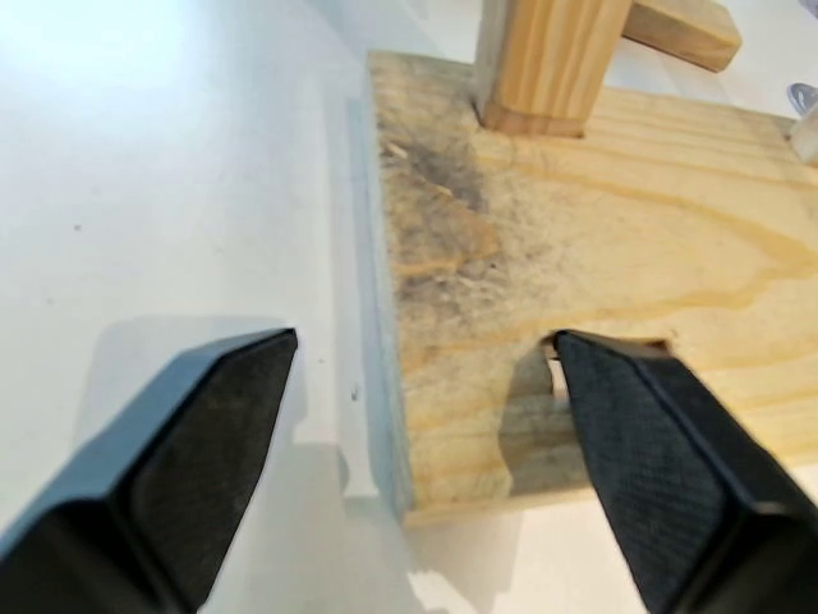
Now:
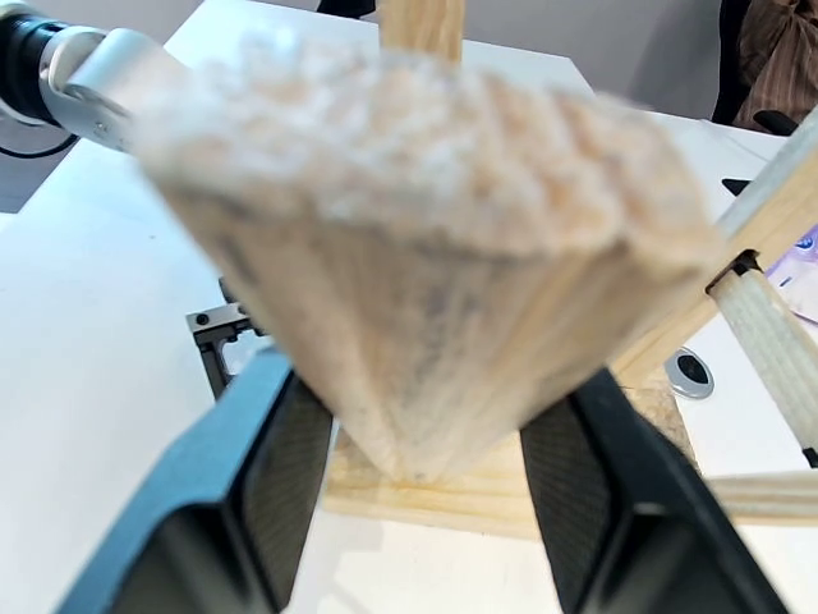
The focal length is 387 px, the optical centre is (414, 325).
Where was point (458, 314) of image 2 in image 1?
moved
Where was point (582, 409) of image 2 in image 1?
on the gripper
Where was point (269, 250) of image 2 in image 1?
moved
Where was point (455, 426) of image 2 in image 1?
moved
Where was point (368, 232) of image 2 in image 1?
moved
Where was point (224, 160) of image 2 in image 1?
moved
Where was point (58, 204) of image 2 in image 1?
out of view
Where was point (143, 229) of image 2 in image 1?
out of view
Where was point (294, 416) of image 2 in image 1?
on the gripper
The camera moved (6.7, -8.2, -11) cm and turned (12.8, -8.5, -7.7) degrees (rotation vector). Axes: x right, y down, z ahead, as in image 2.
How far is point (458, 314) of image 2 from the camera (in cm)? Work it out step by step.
Same point in image 1: it moved, so can't triangulate
Depth ≈ 5.0 cm
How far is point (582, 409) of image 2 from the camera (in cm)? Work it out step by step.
Same point in image 1: it moves with the camera, so can't triangulate
Depth ≈ 6.4 cm
